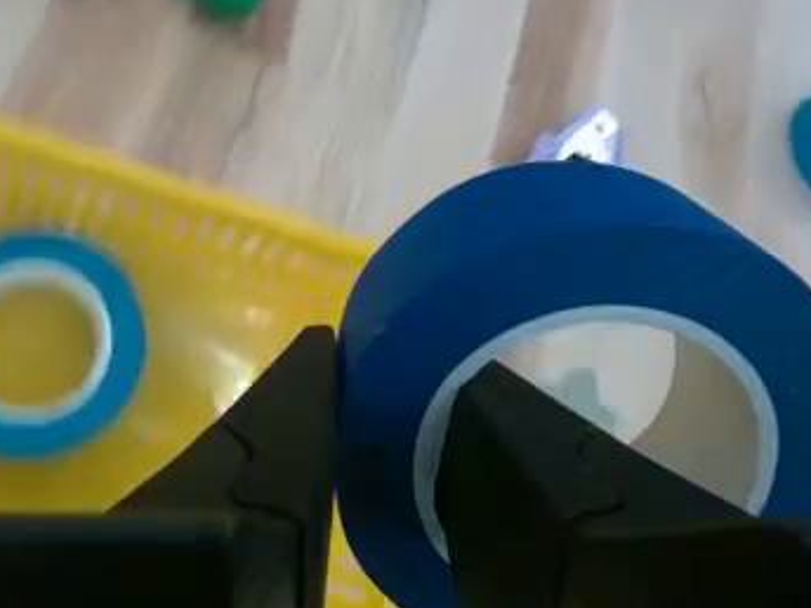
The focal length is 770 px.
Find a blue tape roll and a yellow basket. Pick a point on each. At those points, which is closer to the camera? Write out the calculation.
Blue tape roll: pixel (8, 430), depth ≈ 19.8 cm
Yellow basket: pixel (244, 272), depth ≈ 23.8 cm
Depths: 19.8 < 23.8
Closer: blue tape roll
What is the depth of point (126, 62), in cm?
26.6
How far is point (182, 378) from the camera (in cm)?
24.3
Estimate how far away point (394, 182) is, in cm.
29.1
